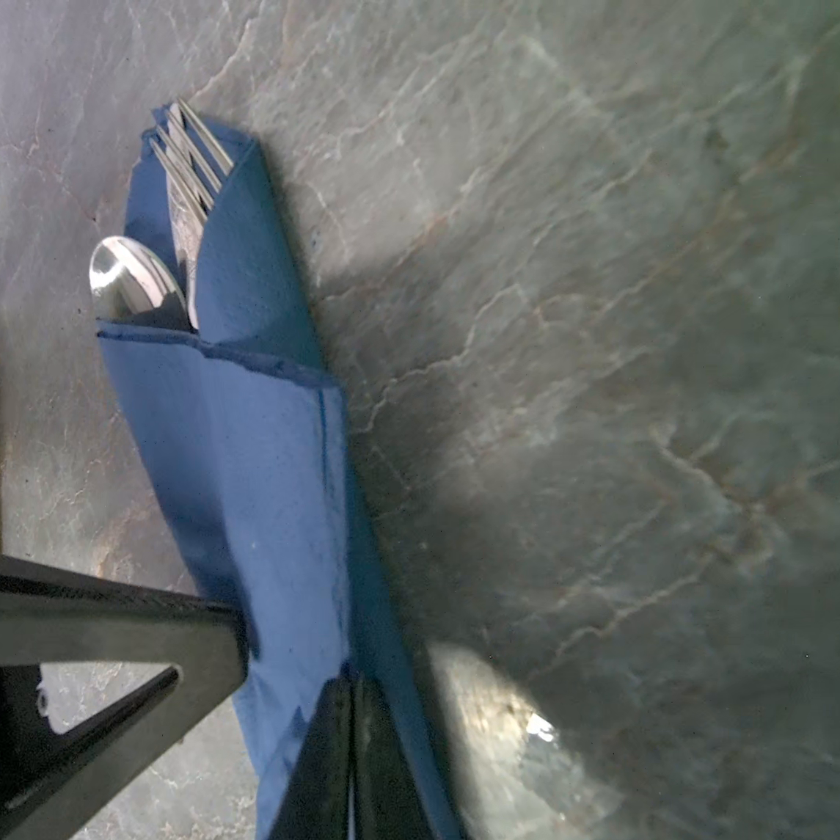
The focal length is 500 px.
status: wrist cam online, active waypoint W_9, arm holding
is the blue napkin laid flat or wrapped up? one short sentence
The blue napkin is wrapped up around the cutlery.

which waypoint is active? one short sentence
The active waypoint is W_9.

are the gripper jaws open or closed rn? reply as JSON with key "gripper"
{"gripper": "open"}

How far am I from the utensils near (190, 189), measured at the fingertips? In mm, please. A rough figure will do.
about 129 mm

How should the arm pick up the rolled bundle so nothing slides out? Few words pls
Grip firmly around the middle, keep level

